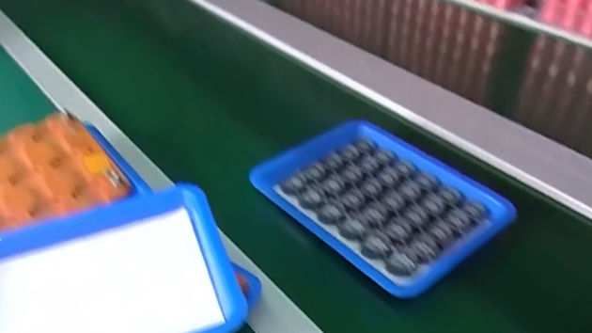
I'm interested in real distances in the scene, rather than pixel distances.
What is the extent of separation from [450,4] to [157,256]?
0.79 meters

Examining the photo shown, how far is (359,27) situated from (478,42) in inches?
14.25

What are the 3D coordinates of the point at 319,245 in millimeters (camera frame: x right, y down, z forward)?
(28, 92, 657)

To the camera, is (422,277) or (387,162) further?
(387,162)

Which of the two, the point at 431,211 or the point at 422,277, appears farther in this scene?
the point at 431,211

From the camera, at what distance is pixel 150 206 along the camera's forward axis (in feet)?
1.58

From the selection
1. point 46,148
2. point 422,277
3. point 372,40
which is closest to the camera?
point 422,277

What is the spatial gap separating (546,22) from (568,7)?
4.7 centimetres

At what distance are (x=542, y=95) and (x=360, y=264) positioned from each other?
2.117 feet

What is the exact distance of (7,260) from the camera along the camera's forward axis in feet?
1.49

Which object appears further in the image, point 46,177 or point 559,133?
point 559,133

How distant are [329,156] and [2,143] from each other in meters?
0.34

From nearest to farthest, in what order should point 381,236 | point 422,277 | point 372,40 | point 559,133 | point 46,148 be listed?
point 422,277 < point 381,236 < point 46,148 < point 559,133 < point 372,40

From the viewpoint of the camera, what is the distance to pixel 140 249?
0.49 metres

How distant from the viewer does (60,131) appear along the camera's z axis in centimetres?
58.3

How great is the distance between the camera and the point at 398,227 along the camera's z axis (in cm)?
52.8

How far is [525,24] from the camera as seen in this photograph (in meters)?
0.96

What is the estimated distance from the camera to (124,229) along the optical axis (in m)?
0.48

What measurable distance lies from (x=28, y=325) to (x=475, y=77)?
893 mm

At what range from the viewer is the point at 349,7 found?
1.33 metres

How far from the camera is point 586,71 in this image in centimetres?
90.7

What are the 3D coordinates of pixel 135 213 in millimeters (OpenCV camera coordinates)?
(-138, 40, 479)

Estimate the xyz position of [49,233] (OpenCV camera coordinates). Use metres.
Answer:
(-0.205, 0.056, 0.462)
